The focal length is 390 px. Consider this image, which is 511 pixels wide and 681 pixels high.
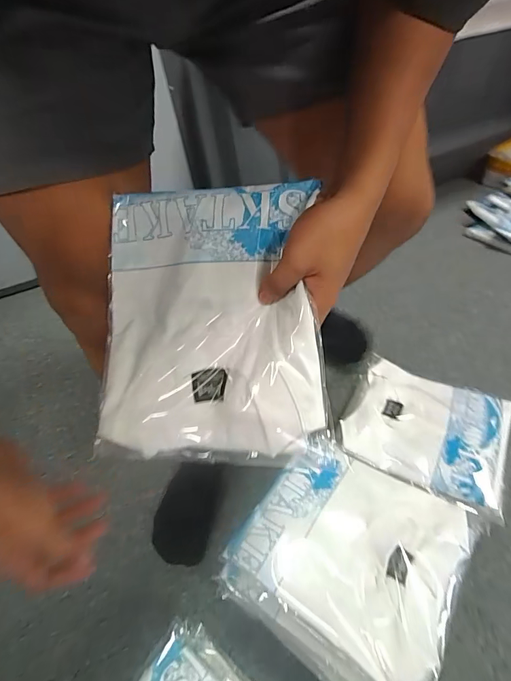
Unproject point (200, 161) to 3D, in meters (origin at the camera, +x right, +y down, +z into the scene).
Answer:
(-0.194, -0.635, 1.350)

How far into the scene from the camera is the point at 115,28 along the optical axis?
14.00 inches

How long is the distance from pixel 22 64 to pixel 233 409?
35.7 cm

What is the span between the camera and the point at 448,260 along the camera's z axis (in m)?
1.163

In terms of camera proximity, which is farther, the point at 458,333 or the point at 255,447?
the point at 458,333

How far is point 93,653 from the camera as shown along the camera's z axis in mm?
626

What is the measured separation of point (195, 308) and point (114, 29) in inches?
10.66

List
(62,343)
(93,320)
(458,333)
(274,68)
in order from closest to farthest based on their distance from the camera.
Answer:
(274,68) < (93,320) < (458,333) < (62,343)

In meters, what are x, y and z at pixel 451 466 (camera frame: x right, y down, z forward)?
(0.320, 0.204, 0.629)

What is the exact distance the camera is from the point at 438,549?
0.507 meters

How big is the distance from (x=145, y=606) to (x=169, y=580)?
0.159 feet

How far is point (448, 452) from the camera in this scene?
2.107ft

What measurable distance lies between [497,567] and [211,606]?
1.495 feet

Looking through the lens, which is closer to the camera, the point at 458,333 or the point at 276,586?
the point at 276,586

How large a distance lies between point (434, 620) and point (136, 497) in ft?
1.850

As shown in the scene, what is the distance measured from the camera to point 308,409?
33.2cm

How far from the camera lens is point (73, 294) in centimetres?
41.9

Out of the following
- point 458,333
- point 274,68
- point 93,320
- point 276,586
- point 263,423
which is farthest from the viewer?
point 458,333

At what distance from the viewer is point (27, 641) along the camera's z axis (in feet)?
2.124

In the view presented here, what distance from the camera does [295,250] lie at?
0.319 meters

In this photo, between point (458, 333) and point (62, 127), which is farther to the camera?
point (458, 333)

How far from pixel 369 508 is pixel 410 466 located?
0.134 meters

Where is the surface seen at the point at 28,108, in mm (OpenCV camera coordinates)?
(-206, -212, 352)
